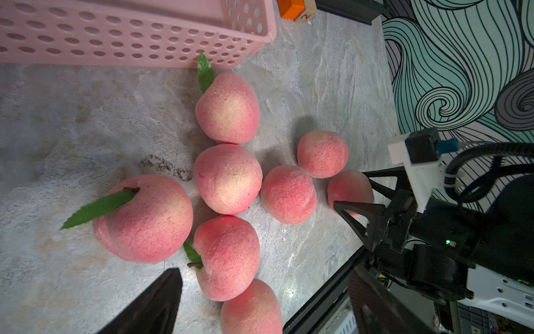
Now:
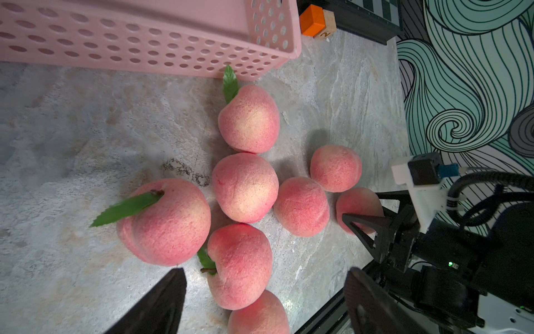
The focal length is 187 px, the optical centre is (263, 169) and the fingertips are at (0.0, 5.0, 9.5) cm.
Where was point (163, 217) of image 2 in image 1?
[138, 214]
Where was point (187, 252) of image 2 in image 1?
[168, 247]
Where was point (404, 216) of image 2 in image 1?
[397, 202]
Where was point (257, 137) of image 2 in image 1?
[235, 127]
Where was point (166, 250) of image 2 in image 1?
[144, 247]
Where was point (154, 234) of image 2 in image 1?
[129, 232]
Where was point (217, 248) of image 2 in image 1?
[201, 241]
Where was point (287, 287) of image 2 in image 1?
[280, 275]
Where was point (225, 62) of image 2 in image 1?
[197, 50]
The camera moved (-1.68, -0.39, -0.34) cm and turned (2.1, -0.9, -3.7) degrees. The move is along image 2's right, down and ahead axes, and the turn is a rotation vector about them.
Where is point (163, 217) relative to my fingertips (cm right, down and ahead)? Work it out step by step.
Same point in image 1: (138, 214)
Lens distortion: small
Corrected for the turn = (138, 214) rotated by (-2.1, 0.9, 3.7) degrees = (138, 213)
Parallax in x = 138 - 163 = -25 px
Pixels from centre = 138 - 263 = -125 px
Depth = (focal length * move right - pixels from centre * move ahead) / parallax = (187 * (-1.68) - (-125) * (-0.34)) / (-25) = (-314.16 - 42.5) / (-25) = -356.66 / (-25) = 14.3 cm
Right of the camera ≈ -7.7 cm
Down from the camera ≈ 3.4 cm
Offset = (right, down, depth) - fingertips = (-7.7, 3.4, 14.3) - (0.0, 5.0, 9.5) = (-7.7, -1.6, 4.8) cm
Between the fingers? no
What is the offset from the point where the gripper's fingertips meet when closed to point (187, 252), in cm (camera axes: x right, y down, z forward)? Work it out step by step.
Same point in image 1: (168, 247)
Lens distortion: small
Corrected for the turn = (168, 247) rotated by (-2.1, 0.9, 3.7) degrees = (165, 248)
Parallax in x = 165 - 187 = -22 px
Pixels from centre = 165 - 263 = -98 px
Depth = (focal length * move right - pixels from centre * move ahead) / parallax = (187 * (-1.68) - (-98) * (-0.34)) / (-22) = (-314.16 - 33.32) / (-22) = -347.48 / (-22) = 15.8 cm
Right of the camera ≈ -6.4 cm
Down from the camera ≈ 6.5 cm
Offset = (right, down, depth) - fingertips = (-6.4, 6.5, 15.8) - (0.0, 5.0, 9.5) = (-6.4, 1.5, 6.3) cm
Between the fingers? no
